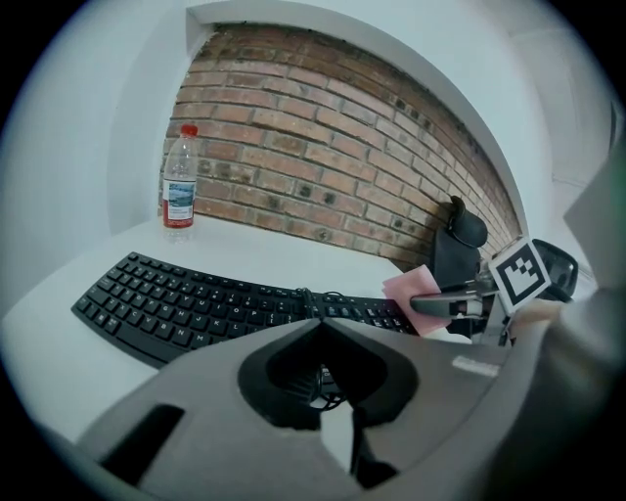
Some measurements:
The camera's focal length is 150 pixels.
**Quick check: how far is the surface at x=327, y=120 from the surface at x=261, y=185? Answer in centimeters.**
~27.7 cm

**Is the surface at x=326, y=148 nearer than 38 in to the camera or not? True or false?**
true

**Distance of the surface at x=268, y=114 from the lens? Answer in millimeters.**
Around 325 mm.

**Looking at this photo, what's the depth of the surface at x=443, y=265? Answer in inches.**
Roughly 16.6 in from the viewpoint.

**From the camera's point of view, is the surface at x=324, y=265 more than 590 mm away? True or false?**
false

